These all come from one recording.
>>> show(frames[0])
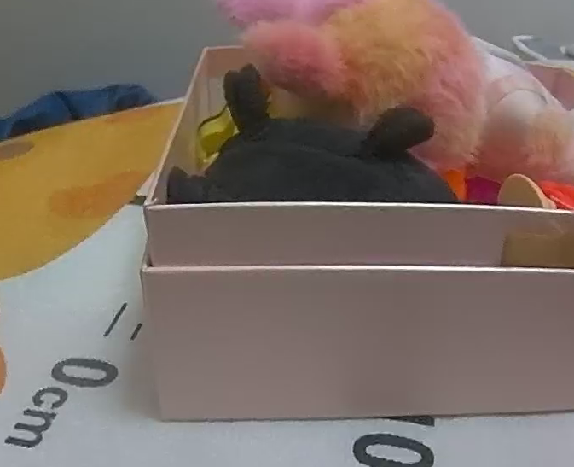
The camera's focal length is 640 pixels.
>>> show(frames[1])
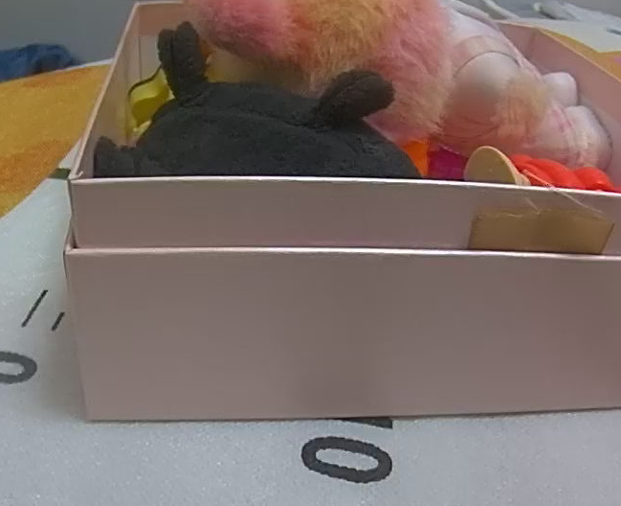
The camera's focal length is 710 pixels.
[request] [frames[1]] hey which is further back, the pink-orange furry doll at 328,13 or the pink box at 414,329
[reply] The pink-orange furry doll
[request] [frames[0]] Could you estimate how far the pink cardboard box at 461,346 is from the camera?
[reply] 15.8 cm
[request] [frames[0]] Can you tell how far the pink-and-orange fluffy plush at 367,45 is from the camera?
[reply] 19.3 cm
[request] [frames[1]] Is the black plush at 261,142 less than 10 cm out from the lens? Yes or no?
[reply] No
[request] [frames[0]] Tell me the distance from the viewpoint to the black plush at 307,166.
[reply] 16.8 cm
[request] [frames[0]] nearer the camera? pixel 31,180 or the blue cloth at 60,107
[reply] Pixel 31,180
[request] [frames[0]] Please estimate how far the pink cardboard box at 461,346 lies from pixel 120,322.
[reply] 11.5 cm
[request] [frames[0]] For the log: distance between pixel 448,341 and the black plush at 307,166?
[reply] 5.8 cm
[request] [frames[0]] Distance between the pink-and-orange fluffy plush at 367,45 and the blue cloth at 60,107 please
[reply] 110.0 cm
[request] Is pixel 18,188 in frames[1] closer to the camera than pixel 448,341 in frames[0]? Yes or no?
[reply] No
